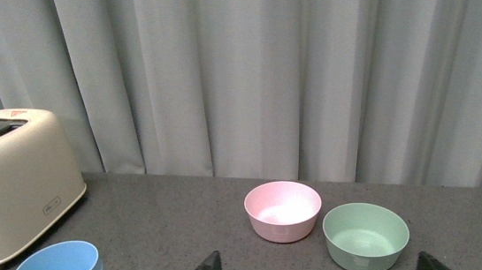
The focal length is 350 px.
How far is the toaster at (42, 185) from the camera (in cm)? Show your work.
True size: about 19.4 cm
Endpoints: (42, 110), (42, 233)
Apparent size = 233 - 110 = 123 px
Depth = focal length * true size / apparent size = 350 * 19.4 / 123 = 55.2 cm
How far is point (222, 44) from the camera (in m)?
0.580
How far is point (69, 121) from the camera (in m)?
0.660
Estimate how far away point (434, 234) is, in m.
0.549
